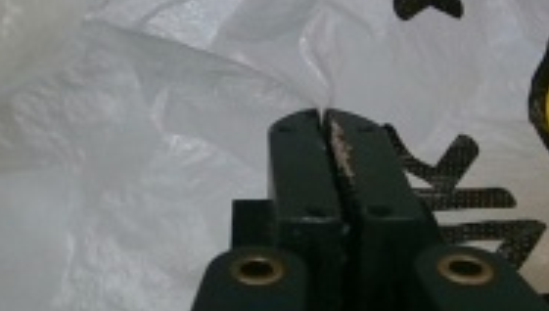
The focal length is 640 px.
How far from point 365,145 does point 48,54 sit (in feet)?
0.748

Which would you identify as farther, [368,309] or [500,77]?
[500,77]

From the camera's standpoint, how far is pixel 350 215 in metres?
0.083

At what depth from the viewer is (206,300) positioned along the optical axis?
0.066 m

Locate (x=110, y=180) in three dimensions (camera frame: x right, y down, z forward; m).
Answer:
(-0.067, 0.010, 0.261)

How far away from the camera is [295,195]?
8.4 centimetres

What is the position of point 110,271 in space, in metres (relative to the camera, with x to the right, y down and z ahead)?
(-0.061, 0.043, 0.240)

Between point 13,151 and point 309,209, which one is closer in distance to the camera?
point 309,209

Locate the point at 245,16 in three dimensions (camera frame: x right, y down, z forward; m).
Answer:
(-0.014, -0.066, 0.299)

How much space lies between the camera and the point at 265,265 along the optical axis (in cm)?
7.2

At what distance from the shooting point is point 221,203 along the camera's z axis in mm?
248

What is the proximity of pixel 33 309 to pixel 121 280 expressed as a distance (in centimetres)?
3.4

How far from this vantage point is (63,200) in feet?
0.851

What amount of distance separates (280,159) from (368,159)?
0.041 ft

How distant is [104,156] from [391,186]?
7.95 inches

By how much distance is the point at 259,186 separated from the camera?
250 mm

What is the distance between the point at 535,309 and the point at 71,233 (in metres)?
0.214

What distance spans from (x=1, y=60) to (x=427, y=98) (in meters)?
0.184

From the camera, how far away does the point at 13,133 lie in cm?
27.8

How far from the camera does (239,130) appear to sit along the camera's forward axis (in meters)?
0.267
